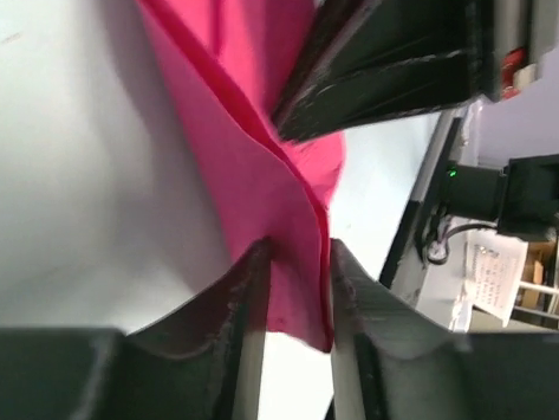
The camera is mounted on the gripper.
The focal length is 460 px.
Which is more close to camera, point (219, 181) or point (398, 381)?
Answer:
Point (398, 381) is nearer the lens.
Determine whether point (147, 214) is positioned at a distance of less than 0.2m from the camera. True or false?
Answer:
true
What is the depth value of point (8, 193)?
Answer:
Estimated at 0.107m.
